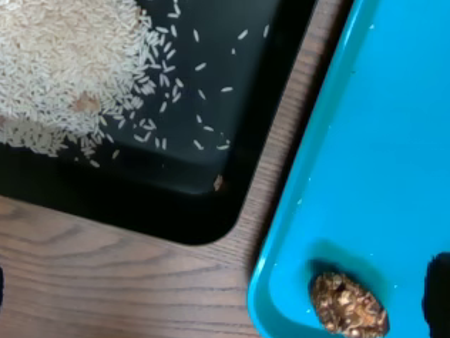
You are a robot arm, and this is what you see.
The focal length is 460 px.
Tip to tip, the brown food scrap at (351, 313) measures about 6 cm.
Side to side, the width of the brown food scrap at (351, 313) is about 3 cm.
